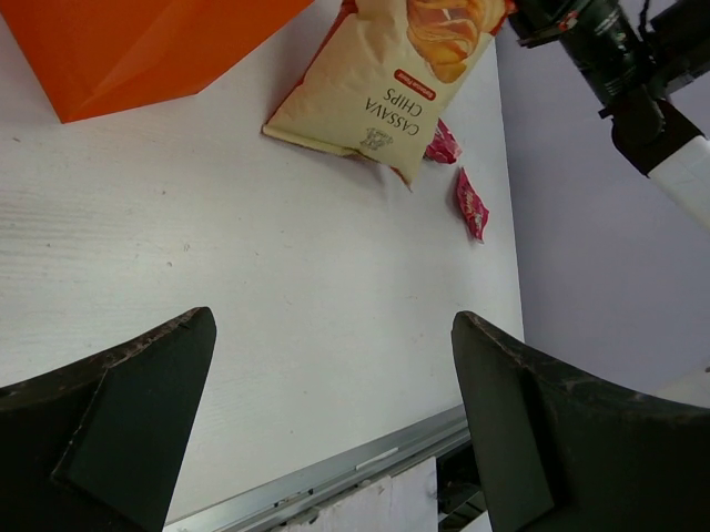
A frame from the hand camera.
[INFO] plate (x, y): Can't see any plate
[INFO] pixel <699, 331> vs pixel <75, 84> closest: Pixel <75, 84>
